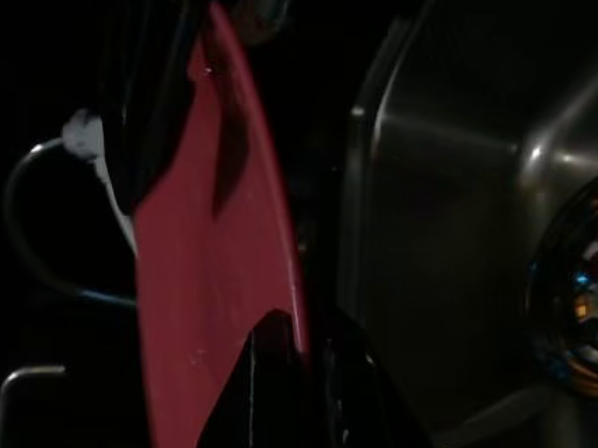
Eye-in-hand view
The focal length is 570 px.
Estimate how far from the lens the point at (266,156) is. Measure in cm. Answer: Close to 10 cm.
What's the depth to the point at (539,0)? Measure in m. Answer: That's 0.46 m.
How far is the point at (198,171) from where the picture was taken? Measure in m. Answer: The depth is 0.15 m.
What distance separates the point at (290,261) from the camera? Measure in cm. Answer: 10 cm from the camera.
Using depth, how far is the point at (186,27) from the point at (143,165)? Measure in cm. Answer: About 6 cm.
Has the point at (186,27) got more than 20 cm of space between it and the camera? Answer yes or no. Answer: No.
